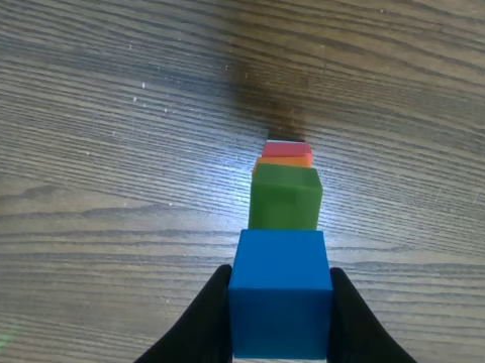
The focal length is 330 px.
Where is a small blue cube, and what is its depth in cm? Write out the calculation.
Pixel: (281, 280)
Edge pixels: (228, 294), (331, 294)
Span in the image = 331 - 228 = 103 px
Actual span: about 2.5 cm
Distance = focal length * actual span / span in the image = 330 * 2.5 / 103 = 8.0 cm
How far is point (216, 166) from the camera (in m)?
0.225
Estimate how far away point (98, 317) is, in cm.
27.0
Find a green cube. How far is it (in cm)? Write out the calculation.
Pixel: (285, 186)
Edge pixels: (250, 195), (320, 200)
Span in the image = sqrt((320 - 250)^2 + (200 - 195)^2) = 70 px
Actual span: about 2.6 cm
Distance = focal length * actual span / span in the image = 330 * 2.6 / 70 = 12.3 cm
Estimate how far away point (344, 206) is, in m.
0.232
